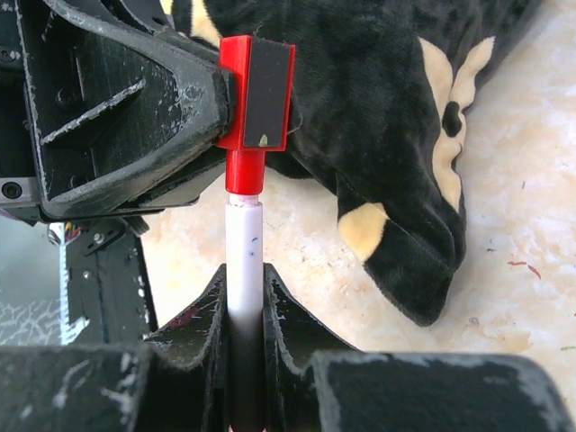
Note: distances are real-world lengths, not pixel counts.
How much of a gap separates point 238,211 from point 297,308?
0.030 metres

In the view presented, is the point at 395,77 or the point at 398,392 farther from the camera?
the point at 395,77

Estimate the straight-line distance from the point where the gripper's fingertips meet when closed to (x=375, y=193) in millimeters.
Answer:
165

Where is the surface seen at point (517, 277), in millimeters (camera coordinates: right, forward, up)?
(168, 295, -45)

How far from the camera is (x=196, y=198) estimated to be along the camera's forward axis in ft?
0.512

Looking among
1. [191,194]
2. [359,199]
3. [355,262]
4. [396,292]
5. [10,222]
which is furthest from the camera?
[10,222]

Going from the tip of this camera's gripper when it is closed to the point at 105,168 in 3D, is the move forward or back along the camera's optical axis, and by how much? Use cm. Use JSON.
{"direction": "back", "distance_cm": 2.6}

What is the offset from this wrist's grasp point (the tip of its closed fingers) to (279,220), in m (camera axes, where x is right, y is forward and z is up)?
(0.005, 0.260, 0.017)

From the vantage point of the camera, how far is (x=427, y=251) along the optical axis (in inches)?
11.22

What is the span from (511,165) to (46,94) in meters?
0.341

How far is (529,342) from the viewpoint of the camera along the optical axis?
274 millimetres

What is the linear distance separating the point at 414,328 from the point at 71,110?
277mm

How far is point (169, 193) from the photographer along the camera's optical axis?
13.4 cm

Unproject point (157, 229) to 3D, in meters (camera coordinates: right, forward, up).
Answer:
(-0.165, 0.479, -0.016)

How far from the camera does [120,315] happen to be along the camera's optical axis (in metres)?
0.435

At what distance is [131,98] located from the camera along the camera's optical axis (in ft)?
0.339

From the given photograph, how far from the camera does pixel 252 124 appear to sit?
3.29 inches

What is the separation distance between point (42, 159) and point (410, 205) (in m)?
0.227

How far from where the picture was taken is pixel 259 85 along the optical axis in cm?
8.2

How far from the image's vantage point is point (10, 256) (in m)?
0.585

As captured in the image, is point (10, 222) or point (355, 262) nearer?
point (355, 262)

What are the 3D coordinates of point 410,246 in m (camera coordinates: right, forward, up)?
(0.089, 0.292, -0.022)

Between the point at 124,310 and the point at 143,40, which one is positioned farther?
the point at 124,310

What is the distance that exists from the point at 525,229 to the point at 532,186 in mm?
38

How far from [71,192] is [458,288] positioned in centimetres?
28.4

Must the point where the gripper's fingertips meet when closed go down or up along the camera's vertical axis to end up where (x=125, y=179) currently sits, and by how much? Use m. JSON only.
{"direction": "up", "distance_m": 0.031}

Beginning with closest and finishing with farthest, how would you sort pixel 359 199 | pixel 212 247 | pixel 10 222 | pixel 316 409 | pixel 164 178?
pixel 316 409 → pixel 164 178 → pixel 359 199 → pixel 212 247 → pixel 10 222
